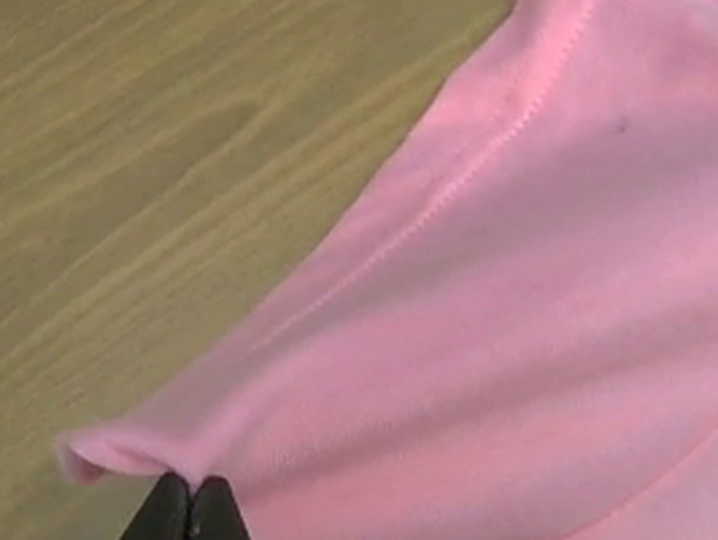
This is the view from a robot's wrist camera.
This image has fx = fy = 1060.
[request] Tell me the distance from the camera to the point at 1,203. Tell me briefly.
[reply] Somewhere near 25.5 cm.
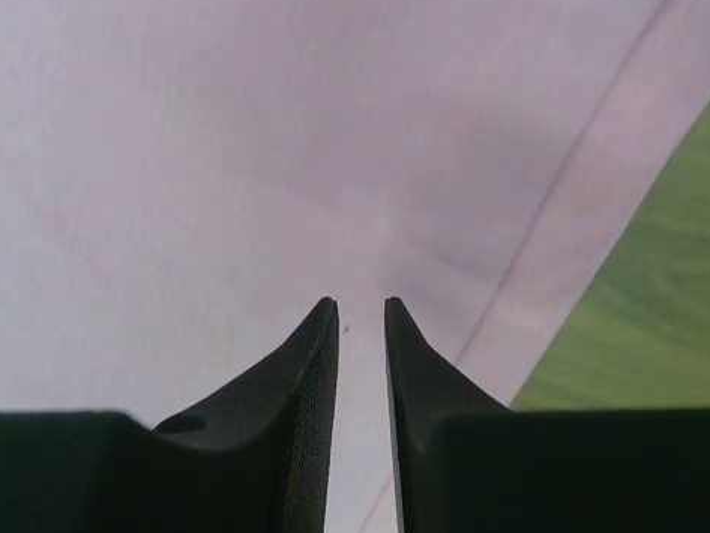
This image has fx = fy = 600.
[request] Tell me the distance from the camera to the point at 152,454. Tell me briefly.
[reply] Somewhere near 4.1 cm.
